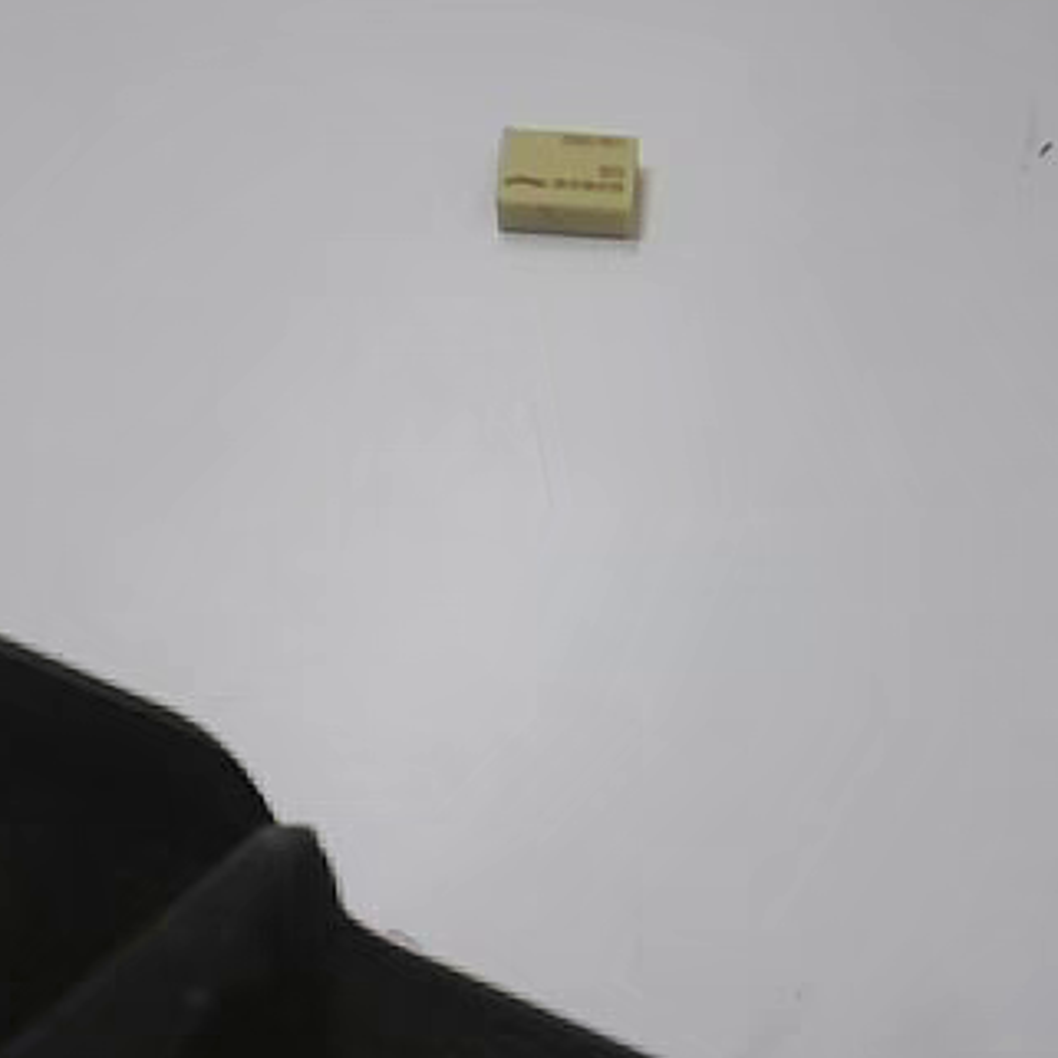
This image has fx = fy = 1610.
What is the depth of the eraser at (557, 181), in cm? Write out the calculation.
Real size: about 3.2 cm
Edges: (497, 178), (639, 187)
Apparent size = sqrt((639 - 497)^2 + (187 - 178)^2) = 142 px
Depth = focal length * real size / apparent size = 1610 * 3.2 / 142 = 36.3 cm
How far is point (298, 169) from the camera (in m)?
0.377
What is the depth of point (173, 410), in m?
0.351
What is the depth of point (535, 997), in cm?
30.8
